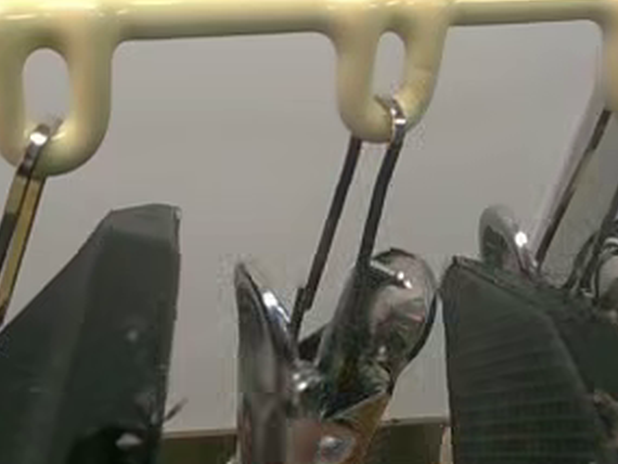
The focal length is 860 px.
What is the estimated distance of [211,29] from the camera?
0.136 meters

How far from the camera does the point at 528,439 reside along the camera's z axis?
0.260 ft

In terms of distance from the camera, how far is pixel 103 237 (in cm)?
8.8

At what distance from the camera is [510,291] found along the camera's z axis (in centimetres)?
9.1

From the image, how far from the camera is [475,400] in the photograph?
0.091 m

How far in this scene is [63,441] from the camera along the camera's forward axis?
5.9 centimetres

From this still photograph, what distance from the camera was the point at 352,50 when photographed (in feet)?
0.503

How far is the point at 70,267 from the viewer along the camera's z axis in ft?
0.272

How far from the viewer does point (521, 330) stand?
0.085 meters
